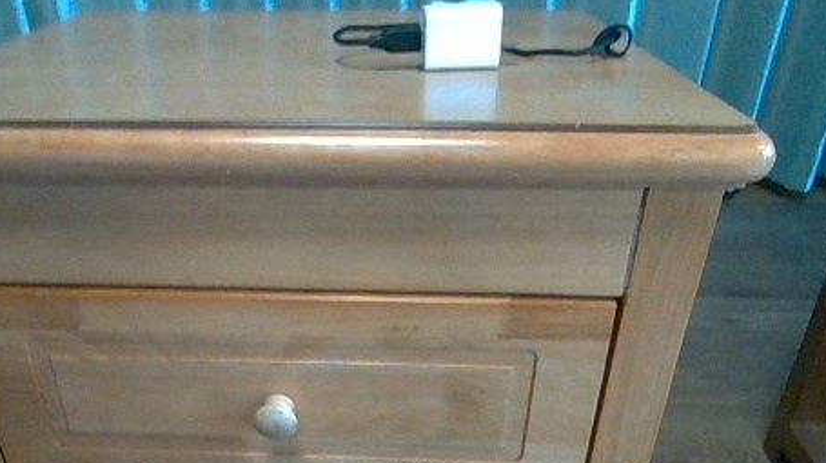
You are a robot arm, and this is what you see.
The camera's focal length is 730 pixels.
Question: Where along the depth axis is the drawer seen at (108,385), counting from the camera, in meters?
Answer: about 0.433 m

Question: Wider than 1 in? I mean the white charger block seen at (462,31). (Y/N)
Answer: Y

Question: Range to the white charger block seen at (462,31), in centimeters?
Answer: about 43.1 cm

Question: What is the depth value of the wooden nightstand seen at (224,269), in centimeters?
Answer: about 39.0 cm

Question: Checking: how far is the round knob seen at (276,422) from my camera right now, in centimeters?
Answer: about 41.2 cm

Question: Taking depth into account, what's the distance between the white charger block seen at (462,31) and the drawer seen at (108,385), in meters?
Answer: about 0.300 m

